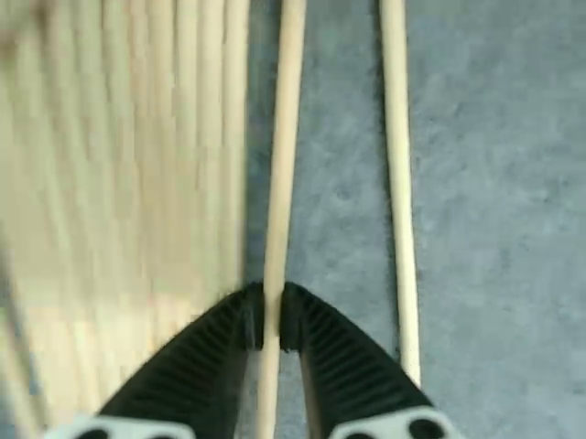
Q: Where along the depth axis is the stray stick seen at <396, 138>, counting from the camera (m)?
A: 0.131 m.
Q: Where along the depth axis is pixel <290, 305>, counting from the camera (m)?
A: 0.119 m.
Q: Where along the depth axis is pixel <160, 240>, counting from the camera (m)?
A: 0.127 m.
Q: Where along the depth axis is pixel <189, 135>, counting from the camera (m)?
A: 0.119 m.
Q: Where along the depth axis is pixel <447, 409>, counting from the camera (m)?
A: 0.160 m.
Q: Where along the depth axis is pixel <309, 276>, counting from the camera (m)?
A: 0.143 m.
